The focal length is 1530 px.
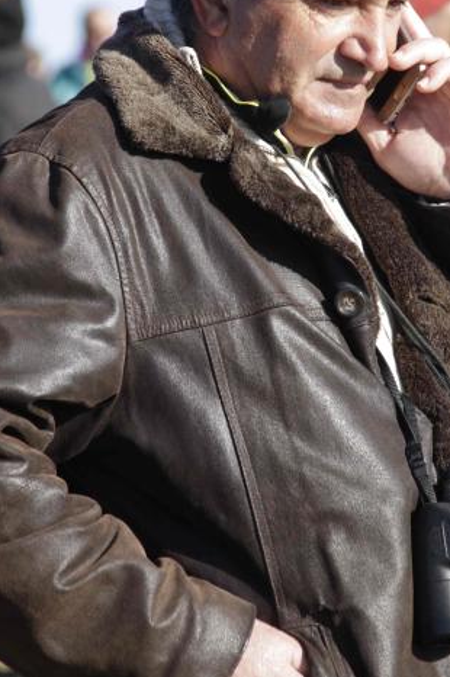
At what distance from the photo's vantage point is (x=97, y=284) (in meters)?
1.91

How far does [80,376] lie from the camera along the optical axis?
187cm

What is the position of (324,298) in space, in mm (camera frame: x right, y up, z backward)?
(133, 53, -2037)

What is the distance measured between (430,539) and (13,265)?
0.64m

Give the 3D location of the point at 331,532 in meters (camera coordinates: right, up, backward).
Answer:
(0.13, -0.24, -1.94)

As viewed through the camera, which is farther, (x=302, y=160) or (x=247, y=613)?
(x=302, y=160)

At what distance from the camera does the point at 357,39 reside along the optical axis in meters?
2.09

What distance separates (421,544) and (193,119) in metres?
0.63

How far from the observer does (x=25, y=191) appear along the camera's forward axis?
1920 mm

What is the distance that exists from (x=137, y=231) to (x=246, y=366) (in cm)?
22

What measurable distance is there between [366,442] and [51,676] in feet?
1.62

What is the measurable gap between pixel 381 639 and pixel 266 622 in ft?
0.48

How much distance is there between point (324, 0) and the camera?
2.05 metres

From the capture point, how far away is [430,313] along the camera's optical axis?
217cm

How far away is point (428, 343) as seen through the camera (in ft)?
7.02

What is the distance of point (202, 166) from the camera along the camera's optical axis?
2.04m

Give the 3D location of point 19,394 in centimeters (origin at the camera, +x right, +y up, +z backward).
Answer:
(-25, -7, -184)

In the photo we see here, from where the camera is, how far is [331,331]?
2022 millimetres

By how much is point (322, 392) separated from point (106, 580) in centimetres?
37
